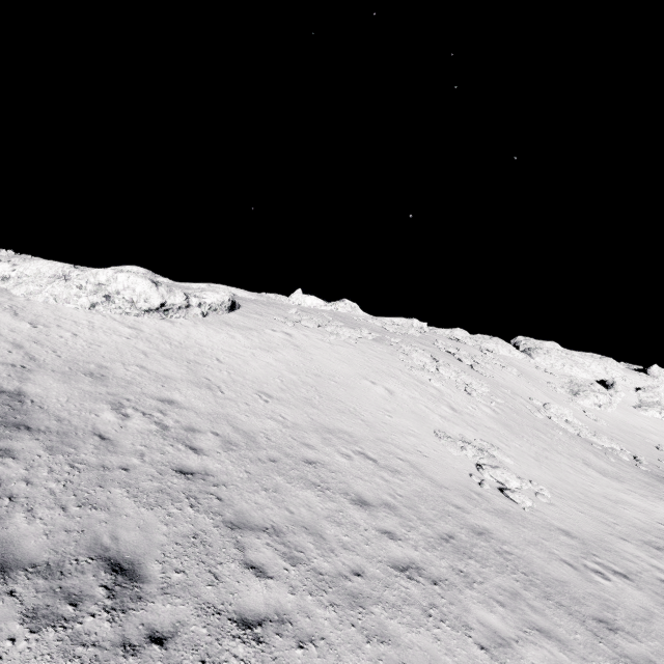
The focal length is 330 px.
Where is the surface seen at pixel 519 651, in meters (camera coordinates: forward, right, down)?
(6.87, 3.88, 6.60)

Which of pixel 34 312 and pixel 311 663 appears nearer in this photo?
pixel 311 663

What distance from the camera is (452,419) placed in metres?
20.3

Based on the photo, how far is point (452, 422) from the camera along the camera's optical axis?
784 inches

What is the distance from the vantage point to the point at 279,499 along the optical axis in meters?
8.86

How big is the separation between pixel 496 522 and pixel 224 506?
957 cm

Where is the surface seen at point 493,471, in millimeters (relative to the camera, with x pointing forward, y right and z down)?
(15008, 7293, 6308)

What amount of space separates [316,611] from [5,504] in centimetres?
581

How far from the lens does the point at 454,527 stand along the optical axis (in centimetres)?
1056

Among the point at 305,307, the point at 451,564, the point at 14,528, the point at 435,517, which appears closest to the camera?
the point at 14,528

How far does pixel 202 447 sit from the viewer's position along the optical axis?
9.86 meters

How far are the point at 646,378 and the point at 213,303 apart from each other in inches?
3382

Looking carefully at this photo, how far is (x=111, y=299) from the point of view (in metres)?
19.5

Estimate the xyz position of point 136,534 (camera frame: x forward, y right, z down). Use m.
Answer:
(6.19, -3.64, 3.78)

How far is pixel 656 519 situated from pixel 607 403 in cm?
3847

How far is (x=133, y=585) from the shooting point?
5.25 m

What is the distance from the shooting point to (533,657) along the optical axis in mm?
6840

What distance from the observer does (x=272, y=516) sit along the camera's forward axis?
8.15m

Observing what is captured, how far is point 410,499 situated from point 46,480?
32.5ft

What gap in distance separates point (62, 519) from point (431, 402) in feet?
64.0

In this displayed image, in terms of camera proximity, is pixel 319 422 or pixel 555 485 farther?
pixel 555 485

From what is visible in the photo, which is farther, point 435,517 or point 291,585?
point 435,517

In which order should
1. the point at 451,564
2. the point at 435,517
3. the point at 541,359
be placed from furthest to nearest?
the point at 541,359, the point at 435,517, the point at 451,564
